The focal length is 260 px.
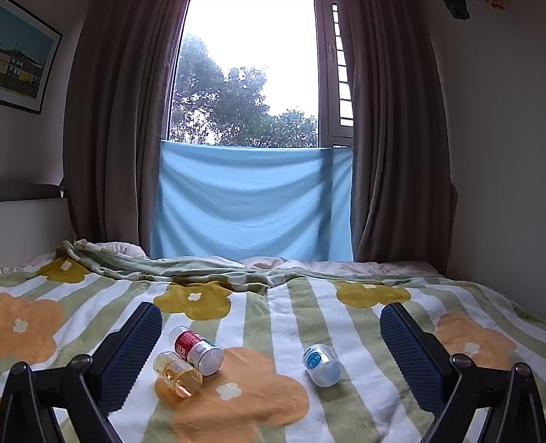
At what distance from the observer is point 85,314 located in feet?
1.75

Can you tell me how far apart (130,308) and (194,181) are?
819 millimetres

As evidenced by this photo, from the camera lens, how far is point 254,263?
108.0cm

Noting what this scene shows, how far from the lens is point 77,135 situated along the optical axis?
102.4 cm

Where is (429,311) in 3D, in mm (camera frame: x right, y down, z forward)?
(432, 243, 589)

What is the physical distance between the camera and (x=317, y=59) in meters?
1.30

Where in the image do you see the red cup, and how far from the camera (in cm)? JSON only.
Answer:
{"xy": [198, 349], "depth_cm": 43.5}

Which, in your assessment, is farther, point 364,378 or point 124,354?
point 364,378

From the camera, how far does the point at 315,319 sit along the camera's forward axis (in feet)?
2.09

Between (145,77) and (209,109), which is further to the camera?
(209,109)

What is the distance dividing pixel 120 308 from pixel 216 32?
1518 millimetres

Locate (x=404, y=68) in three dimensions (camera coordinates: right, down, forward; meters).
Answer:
(0.720, -0.846, 1.106)

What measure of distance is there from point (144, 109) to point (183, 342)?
109.2cm

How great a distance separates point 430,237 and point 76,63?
87.68 inches

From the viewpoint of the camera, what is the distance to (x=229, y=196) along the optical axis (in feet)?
4.36

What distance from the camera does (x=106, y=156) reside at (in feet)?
3.36

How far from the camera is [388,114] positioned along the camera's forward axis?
43.71 inches

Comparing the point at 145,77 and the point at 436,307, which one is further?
the point at 145,77
